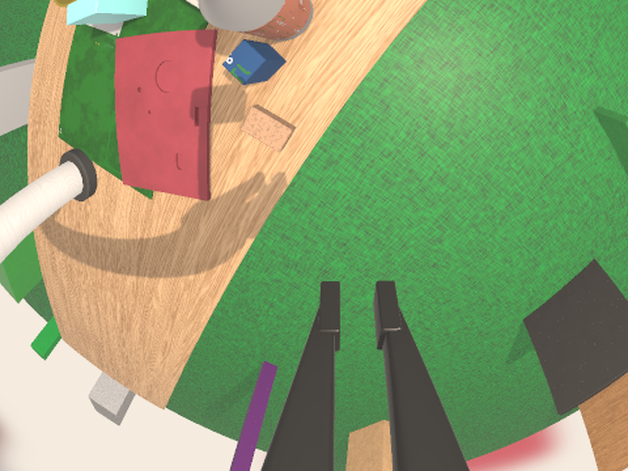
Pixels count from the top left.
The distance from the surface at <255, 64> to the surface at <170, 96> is 144 mm.
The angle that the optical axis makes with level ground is 56°.
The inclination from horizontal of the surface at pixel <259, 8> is 63°.
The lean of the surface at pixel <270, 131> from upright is 90°.
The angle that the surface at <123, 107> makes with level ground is 0°.
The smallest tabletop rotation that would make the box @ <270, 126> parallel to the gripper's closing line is 33°.
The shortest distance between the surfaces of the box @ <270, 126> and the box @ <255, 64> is 28 mm.
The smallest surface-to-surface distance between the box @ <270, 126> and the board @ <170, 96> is 45 mm.
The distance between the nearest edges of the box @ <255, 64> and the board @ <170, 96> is 42 mm.
